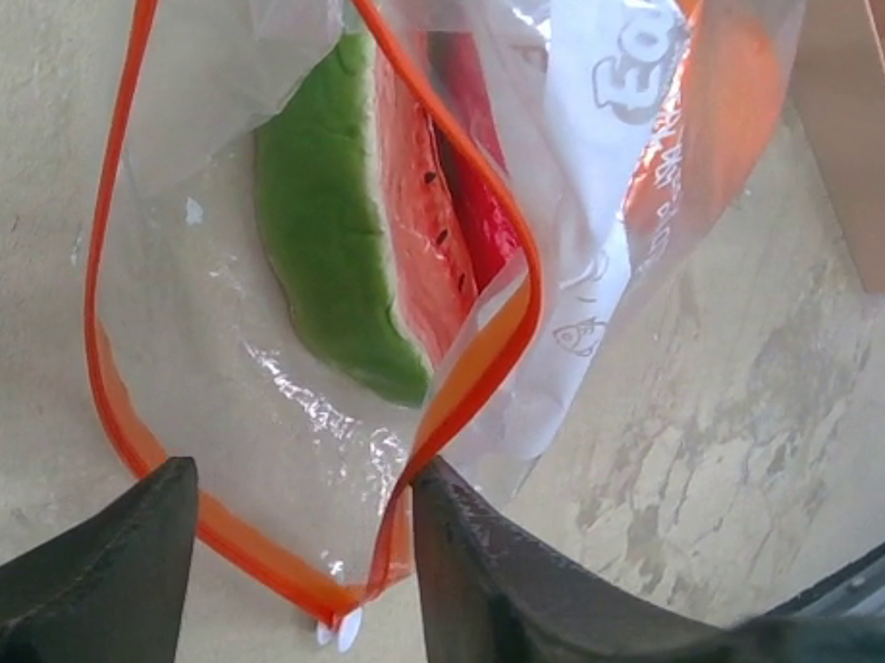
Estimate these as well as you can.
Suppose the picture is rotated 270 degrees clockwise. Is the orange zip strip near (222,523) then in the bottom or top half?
bottom
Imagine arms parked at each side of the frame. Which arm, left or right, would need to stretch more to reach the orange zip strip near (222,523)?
right
